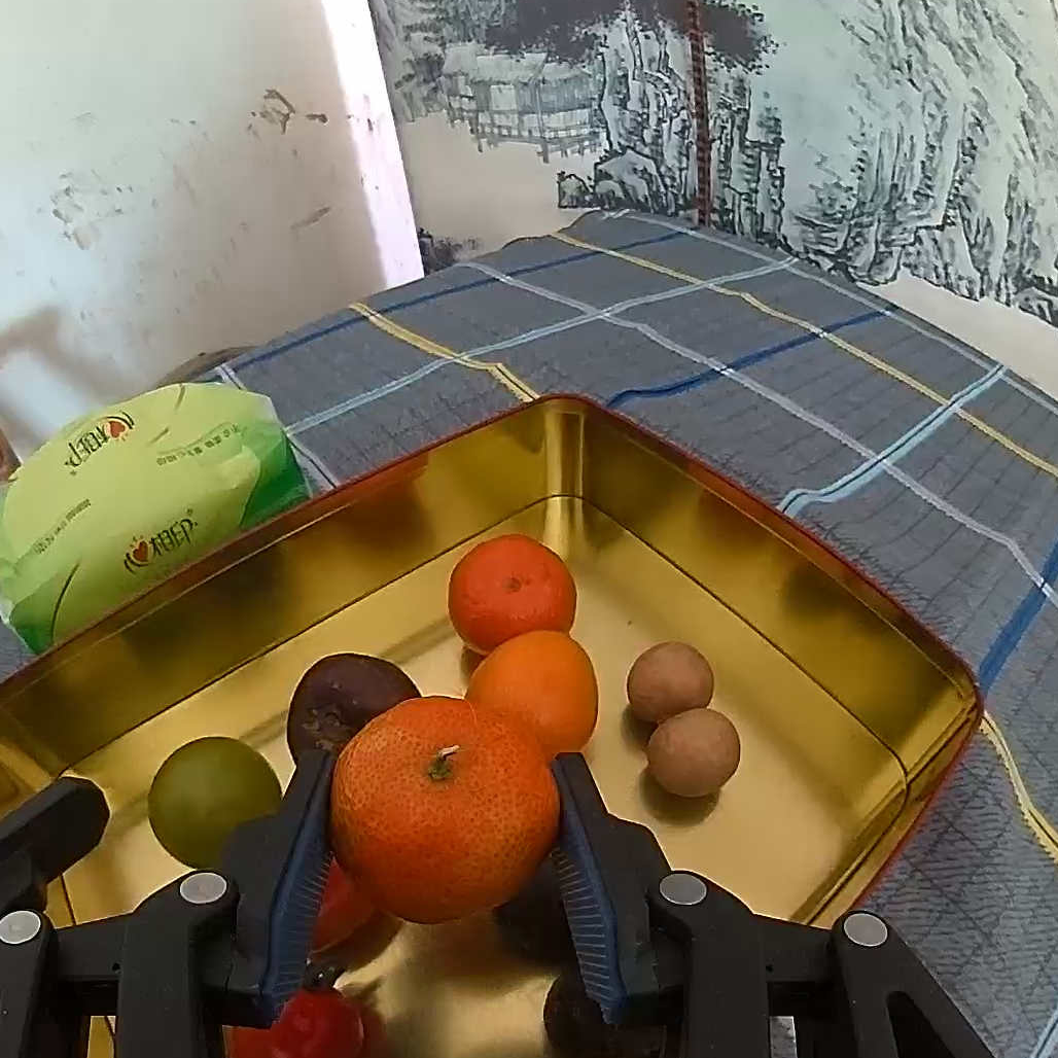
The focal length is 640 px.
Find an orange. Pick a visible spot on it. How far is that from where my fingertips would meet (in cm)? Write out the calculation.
Where the fingertips would meet: at (443, 776), depth ≈ 12.9 cm
Orange: at (445, 794), depth ≈ 9.5 cm
Forward = object depth - fingertip depth = 9.5 - 12.9 = -3.4 cm
Right of the fingertips ≈ 0.0 cm
Down from the fingertips ≈ -0.7 cm
Total distance = √(forward² + right² + down²) = √((-3.4)² + 0.0² + (-0.7)²) = 3.5 cm
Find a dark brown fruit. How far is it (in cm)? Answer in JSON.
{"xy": [342, 692], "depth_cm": 16.5}
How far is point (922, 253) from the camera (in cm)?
38.9
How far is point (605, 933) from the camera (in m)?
0.069
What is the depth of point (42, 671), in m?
0.166
